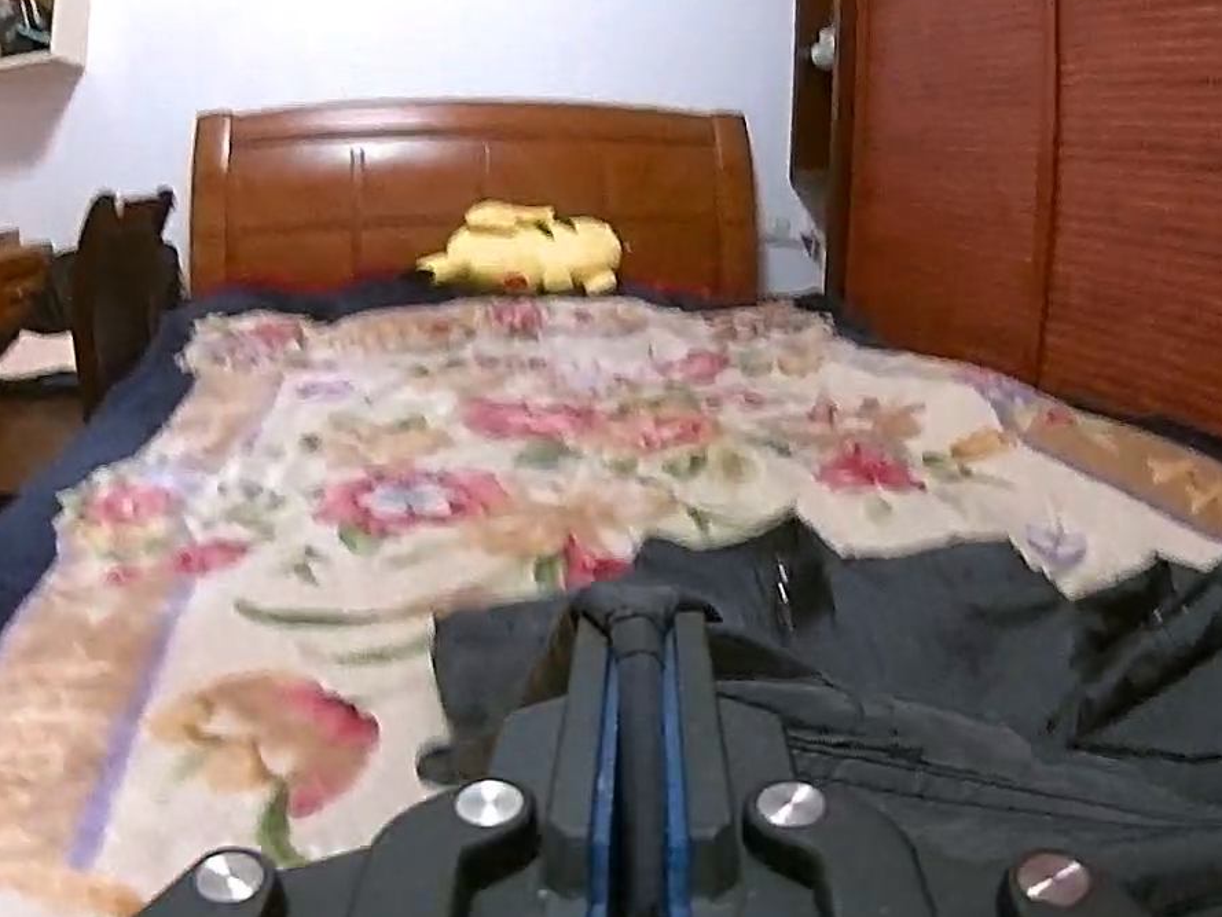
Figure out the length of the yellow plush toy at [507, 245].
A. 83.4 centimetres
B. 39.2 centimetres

B.

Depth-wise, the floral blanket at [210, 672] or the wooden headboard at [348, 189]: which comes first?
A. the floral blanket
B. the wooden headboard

A.

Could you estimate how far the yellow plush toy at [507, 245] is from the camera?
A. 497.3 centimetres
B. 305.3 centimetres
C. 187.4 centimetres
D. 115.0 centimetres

C.

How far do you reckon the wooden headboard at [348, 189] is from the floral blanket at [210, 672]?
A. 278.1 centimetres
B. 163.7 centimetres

B.

